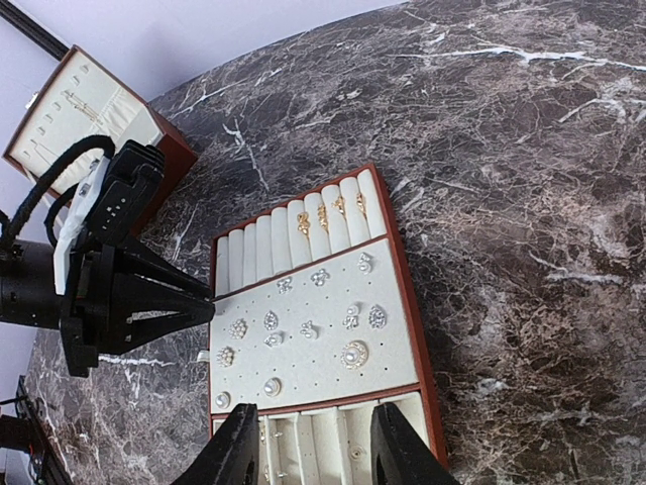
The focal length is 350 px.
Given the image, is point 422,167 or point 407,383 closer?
point 407,383

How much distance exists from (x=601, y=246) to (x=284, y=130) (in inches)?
11.94

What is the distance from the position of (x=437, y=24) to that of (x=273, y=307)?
1.065 ft

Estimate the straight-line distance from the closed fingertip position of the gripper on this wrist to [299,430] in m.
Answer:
0.108

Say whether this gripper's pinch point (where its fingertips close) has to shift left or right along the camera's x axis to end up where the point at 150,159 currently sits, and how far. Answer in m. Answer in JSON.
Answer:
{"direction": "left", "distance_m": 0.081}

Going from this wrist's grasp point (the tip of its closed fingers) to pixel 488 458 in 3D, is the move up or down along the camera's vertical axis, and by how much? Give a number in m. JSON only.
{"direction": "down", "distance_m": 0.062}

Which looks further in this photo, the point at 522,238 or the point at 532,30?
the point at 532,30

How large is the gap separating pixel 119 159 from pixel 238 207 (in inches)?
7.49

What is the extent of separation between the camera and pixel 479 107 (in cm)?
23.5

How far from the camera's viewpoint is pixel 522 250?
18.1 cm

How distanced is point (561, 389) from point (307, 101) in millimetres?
341

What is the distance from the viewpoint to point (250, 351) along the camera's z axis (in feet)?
0.738

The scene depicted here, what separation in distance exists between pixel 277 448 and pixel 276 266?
0.125 m

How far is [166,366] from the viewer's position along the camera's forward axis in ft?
0.980

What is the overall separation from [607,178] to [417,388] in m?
0.177

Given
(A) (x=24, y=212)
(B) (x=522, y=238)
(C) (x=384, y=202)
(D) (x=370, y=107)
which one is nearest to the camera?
(A) (x=24, y=212)

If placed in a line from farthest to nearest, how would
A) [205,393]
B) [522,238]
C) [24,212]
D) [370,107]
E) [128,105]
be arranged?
[128,105], [370,107], [205,393], [522,238], [24,212]

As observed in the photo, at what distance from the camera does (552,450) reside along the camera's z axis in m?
0.127

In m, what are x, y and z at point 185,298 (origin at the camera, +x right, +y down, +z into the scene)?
(-0.085, 0.036, 0.217)

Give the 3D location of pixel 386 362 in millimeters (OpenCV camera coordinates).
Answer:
(39, 64, 176)

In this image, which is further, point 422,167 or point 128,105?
point 128,105

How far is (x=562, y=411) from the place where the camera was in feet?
0.435

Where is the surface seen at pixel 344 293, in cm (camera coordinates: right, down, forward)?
(1.9, 3.0, 20.7)

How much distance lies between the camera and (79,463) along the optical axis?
31.9cm

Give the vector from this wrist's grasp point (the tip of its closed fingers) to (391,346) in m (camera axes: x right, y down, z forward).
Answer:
(0.041, 0.003, 0.085)

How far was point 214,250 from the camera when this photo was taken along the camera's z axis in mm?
292

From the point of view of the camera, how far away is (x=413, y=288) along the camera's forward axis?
0.198 meters
